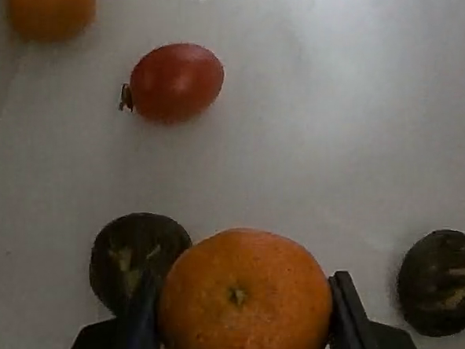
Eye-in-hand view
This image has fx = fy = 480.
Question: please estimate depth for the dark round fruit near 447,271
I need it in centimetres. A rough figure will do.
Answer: 17

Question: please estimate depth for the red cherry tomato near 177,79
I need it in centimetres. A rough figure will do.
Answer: 19

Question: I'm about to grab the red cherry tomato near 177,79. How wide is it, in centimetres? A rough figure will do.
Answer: 4

